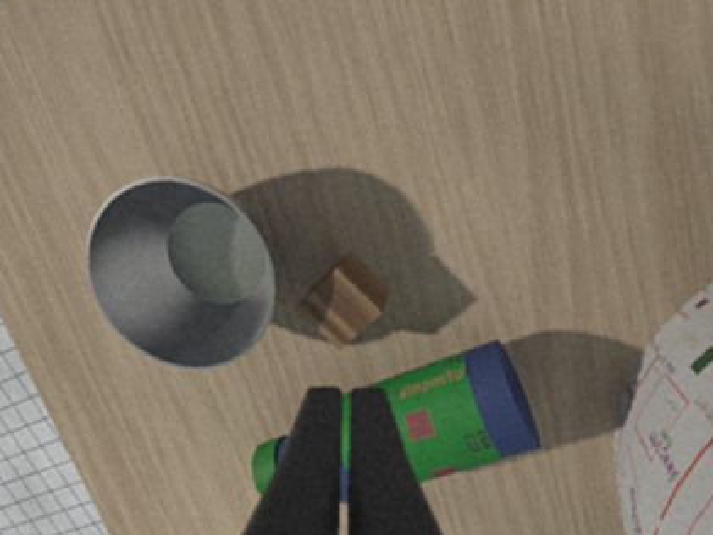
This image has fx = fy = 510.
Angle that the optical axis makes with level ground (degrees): 68°
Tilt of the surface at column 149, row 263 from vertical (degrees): 31°
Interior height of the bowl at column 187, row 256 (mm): 35 millimetres
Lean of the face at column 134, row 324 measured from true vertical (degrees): 17°
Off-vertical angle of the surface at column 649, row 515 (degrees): 6°
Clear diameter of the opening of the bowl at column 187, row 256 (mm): 83 millimetres
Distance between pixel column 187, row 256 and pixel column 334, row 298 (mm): 83 millimetres
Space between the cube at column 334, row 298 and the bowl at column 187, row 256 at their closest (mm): 9 millimetres
